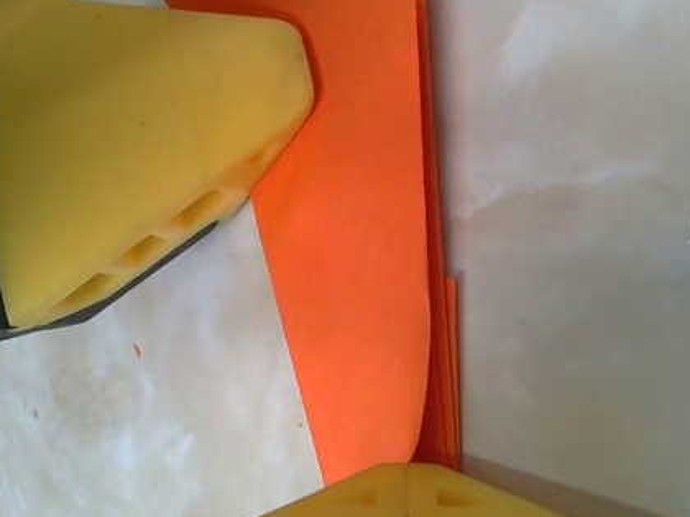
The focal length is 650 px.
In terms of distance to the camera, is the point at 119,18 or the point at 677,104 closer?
the point at 677,104

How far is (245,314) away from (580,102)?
3.09 inches

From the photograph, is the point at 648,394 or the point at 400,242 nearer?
the point at 648,394

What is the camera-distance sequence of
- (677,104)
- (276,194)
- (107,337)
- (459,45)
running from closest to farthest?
(677,104) < (459,45) < (276,194) < (107,337)

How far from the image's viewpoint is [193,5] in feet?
0.394

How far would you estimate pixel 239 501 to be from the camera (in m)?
0.135

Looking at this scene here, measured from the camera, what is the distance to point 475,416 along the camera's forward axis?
9.0 cm

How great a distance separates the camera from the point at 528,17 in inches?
3.20

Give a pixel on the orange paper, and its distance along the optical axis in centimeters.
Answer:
(360, 230), 10.1 centimeters

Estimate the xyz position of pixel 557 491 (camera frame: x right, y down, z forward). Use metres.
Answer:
(0.027, 0.030, 0.080)

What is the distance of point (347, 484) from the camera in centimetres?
8.3

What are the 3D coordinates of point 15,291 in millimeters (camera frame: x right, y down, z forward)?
(-50, 5, 102)

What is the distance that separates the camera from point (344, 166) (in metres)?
0.102

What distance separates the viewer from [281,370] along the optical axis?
12.2 cm

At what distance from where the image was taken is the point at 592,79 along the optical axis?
0.075 m

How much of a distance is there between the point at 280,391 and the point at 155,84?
0.059 meters

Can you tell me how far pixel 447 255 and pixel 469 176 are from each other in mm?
12

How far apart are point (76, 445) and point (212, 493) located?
75mm
